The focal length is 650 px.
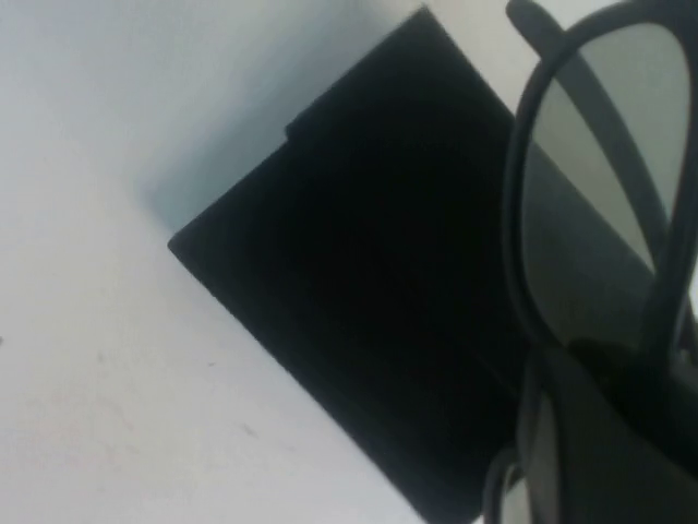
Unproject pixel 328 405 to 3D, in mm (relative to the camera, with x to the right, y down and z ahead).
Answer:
(-5, 57, 276)

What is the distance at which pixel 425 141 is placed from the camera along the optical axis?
0.860ft

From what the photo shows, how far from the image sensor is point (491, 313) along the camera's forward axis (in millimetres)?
255

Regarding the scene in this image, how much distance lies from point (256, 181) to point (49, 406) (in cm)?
13.7

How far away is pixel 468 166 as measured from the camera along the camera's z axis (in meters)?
0.257

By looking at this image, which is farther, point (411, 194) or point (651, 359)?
point (411, 194)

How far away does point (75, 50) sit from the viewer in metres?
0.292

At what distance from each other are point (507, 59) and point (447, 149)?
0.059m

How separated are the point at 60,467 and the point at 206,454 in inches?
2.58

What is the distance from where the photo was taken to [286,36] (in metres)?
0.290

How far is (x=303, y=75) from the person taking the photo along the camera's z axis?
290mm

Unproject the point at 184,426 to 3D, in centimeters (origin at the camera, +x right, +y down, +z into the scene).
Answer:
(-6.9, 7.0, 29.2)

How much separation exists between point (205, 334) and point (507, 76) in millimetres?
174

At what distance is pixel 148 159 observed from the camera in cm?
29.2

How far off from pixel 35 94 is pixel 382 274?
0.569ft

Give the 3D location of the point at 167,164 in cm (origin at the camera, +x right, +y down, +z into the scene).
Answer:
(-7.6, -4.7, 29.2)

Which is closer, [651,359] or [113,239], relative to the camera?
[651,359]

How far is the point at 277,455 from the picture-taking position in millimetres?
291

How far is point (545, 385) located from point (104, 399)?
0.775 feet

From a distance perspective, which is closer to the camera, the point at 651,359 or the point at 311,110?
the point at 651,359

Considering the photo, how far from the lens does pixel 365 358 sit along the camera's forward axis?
0.889 ft
